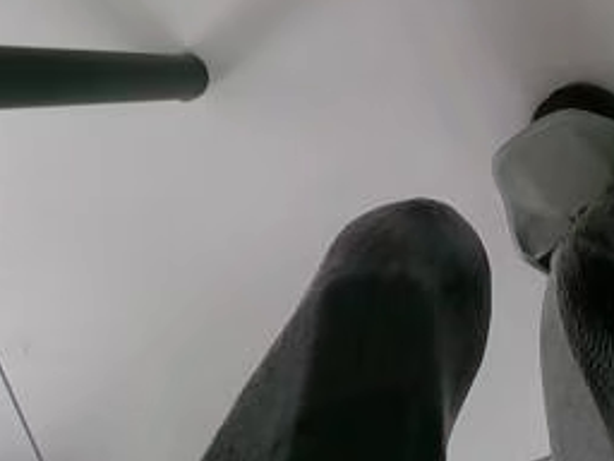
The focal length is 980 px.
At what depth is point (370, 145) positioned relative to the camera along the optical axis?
0.641 meters

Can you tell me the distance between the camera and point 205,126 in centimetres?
67.8

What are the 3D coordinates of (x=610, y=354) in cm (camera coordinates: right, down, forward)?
(2.7, 1.1, 8.4)

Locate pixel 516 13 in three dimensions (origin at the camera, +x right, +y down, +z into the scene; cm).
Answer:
(13.1, -13.6, 59.7)

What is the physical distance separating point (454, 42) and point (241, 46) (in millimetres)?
143

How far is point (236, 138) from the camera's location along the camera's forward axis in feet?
2.206

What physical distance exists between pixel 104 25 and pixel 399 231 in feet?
2.047

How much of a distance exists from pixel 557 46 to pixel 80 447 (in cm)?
46.3

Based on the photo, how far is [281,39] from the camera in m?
0.646

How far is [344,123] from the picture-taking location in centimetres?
64.4

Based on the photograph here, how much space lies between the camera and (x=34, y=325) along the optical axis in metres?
0.764

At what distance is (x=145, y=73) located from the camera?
0.601m

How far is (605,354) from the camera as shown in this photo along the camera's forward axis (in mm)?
85

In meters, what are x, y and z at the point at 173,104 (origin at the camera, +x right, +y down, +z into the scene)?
(-0.089, -0.086, 0.681)

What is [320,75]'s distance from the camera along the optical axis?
0.643 metres
